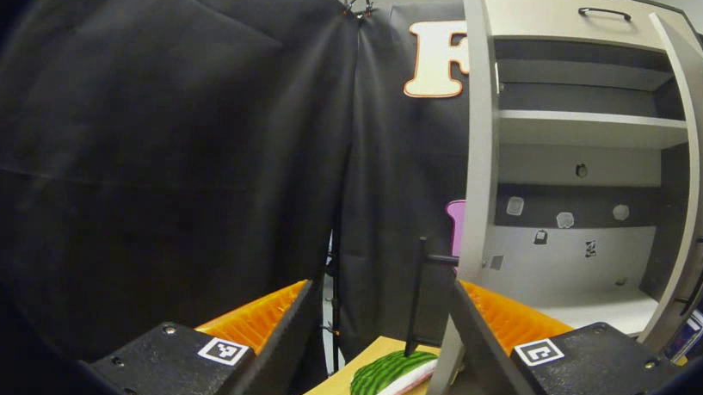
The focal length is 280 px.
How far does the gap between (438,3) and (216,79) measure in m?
0.728

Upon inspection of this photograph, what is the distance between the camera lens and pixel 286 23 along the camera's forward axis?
51.3cm

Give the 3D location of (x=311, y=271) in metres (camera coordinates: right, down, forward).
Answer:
(-0.100, 0.208, 0.655)

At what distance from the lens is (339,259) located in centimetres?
74.7

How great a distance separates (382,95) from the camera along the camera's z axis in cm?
73.4

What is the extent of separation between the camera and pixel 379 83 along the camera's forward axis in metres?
0.739

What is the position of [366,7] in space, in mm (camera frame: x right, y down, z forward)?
(30, -777, 775)

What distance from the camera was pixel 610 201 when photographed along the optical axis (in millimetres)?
443

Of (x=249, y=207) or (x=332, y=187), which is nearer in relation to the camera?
(x=249, y=207)

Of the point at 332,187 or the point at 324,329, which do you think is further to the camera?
the point at 324,329

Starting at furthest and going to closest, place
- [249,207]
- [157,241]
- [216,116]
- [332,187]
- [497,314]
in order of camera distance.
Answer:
[332,187] → [249,207] → [216,116] → [157,241] → [497,314]

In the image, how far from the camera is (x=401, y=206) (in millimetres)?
730

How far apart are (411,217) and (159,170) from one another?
0.600 m

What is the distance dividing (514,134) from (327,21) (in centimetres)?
61.3

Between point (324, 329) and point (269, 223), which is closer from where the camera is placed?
point (269, 223)

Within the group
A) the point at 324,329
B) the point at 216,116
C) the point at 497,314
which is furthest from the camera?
the point at 324,329

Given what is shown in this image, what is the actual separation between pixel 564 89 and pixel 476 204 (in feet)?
2.058

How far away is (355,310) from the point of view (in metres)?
0.783

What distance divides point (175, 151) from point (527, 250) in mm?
767

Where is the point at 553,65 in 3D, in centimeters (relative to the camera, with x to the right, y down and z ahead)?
(40.2, -29.0, 37.9)

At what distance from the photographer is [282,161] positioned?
0.541m

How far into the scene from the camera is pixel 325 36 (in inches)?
24.48

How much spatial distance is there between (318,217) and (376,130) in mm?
312
